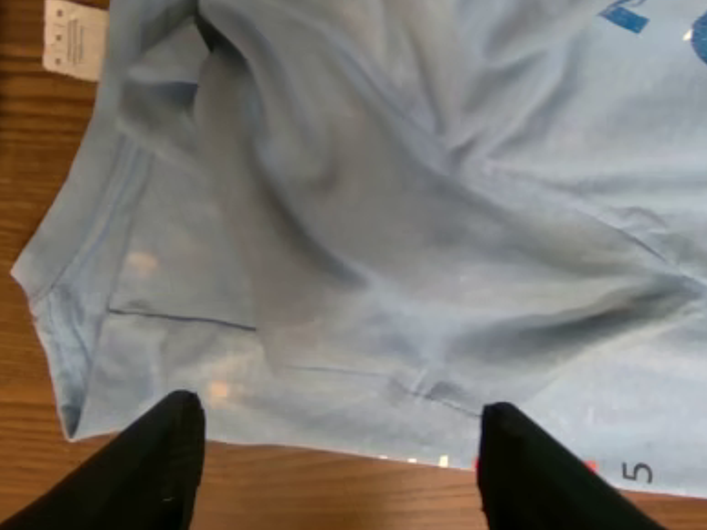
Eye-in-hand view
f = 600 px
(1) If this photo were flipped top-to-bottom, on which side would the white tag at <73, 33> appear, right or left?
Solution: left
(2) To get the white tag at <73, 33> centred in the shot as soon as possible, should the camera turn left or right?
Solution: left
